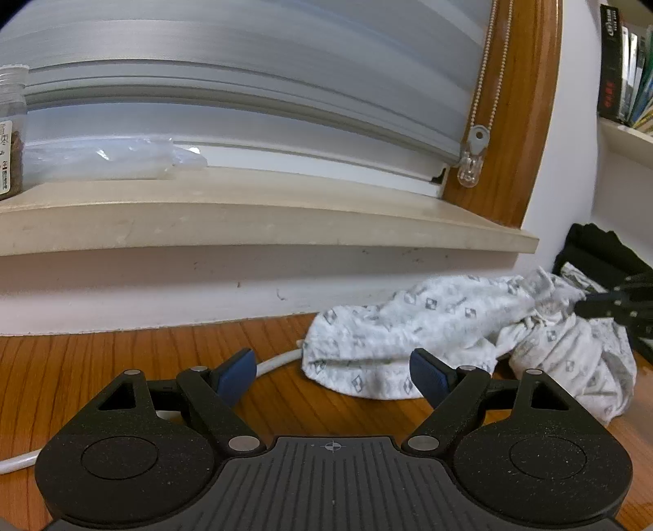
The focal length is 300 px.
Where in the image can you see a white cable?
(269, 364)

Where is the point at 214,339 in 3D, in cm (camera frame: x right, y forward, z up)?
(-9.2, 21.8, -5.1)

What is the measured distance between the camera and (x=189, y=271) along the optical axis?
8.19 inches

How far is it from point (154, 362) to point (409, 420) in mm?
177

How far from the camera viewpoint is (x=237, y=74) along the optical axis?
0.211 m

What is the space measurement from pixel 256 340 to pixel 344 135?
222 millimetres

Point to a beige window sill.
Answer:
[265, 223]

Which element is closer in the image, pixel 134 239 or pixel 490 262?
pixel 134 239

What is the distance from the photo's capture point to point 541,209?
43.7 centimetres

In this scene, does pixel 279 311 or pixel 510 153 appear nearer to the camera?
pixel 279 311

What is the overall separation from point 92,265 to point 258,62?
210mm

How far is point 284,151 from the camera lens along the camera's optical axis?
0.285 m

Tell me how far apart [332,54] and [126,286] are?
269 mm

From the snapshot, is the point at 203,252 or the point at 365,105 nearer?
the point at 203,252

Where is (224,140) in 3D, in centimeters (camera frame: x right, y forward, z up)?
(-10.0, 24.6, 11.9)

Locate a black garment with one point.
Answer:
(600,253)

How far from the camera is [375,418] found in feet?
0.600

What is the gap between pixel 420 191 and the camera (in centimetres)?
41.2

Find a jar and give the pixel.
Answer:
[10,131]

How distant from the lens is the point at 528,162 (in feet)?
1.127

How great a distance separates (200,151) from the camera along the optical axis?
236mm
